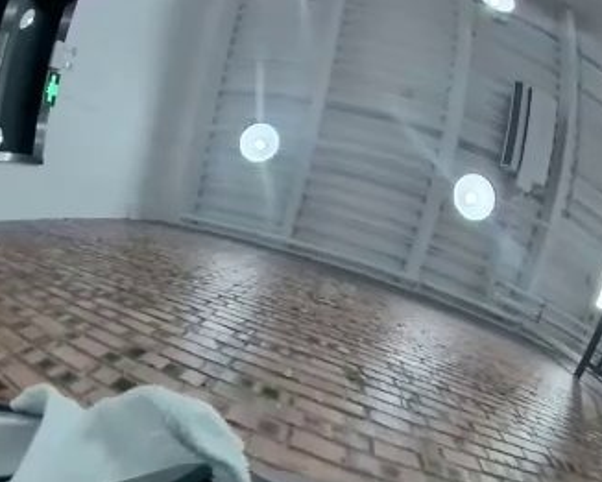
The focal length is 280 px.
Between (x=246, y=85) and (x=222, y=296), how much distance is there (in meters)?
4.10

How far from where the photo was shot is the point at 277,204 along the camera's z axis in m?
4.25

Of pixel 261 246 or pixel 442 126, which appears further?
pixel 442 126

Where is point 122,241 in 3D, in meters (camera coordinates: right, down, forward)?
(-1.279, -0.059, 1.790)

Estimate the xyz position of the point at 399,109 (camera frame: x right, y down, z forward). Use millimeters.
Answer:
(1449, -1907, 4116)

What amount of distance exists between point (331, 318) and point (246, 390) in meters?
0.82

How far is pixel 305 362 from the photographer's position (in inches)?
31.14

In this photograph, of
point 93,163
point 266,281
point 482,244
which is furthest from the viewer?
point 482,244

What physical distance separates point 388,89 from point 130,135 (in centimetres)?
357.3

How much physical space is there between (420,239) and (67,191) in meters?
4.46

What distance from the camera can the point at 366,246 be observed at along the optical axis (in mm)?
4211

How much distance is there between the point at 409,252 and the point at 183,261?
3408mm

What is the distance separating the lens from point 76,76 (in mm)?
2140

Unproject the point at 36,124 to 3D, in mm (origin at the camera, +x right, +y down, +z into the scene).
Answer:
(-2221, -1236, 1817)

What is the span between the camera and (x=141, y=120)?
322.7cm

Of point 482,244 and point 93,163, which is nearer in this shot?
point 93,163

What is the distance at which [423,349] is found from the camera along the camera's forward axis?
4.259ft

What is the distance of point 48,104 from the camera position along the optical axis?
1884mm

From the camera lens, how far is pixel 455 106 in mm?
3999

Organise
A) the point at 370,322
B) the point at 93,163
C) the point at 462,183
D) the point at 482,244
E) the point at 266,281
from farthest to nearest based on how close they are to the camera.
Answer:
1. the point at 482,244
2. the point at 462,183
3. the point at 93,163
4. the point at 266,281
5. the point at 370,322

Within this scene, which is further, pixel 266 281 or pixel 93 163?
pixel 93 163

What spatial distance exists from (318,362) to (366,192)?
3654mm

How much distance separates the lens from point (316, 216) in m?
4.25
